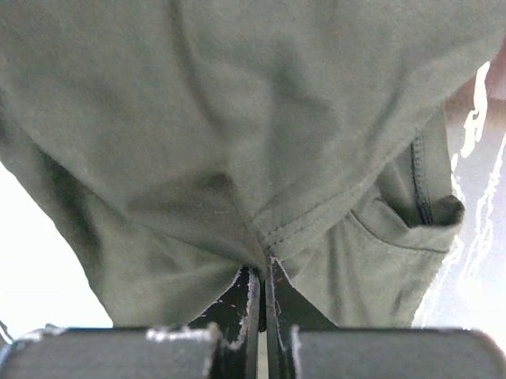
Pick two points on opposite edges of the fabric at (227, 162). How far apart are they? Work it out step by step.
Physical size ≈ 18.0 cm
Opposite edges: (3, 162), (448, 162)
Size in the image = 448 - 3 = 445 px
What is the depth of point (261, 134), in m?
0.126
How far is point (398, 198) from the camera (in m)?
0.167
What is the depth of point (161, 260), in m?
0.128
